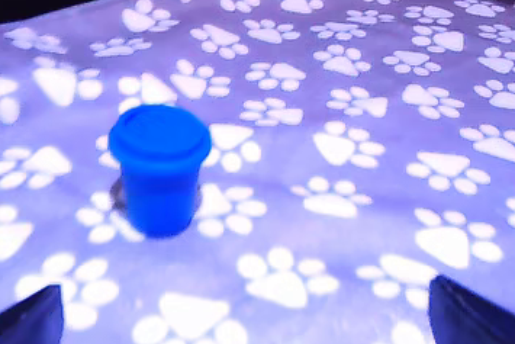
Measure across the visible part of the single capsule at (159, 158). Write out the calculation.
Real span ≈ 4.9 cm
Endpoints: (159, 105), (159, 237)
Span in pixels = 237 - 105 = 132 px
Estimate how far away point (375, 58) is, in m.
0.380
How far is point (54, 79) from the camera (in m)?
0.304
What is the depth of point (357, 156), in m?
0.296
